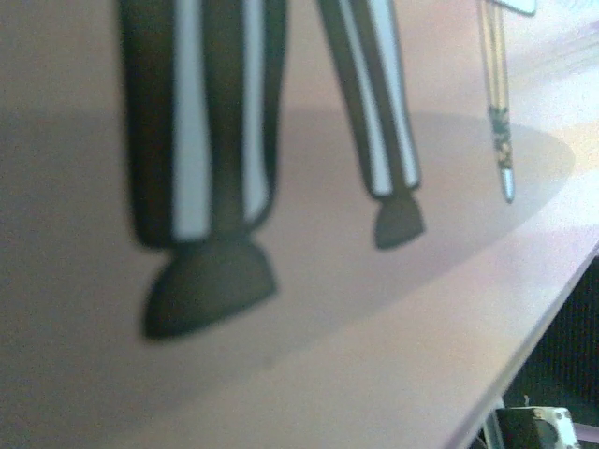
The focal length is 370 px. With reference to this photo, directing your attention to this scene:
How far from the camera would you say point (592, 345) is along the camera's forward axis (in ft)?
1.254
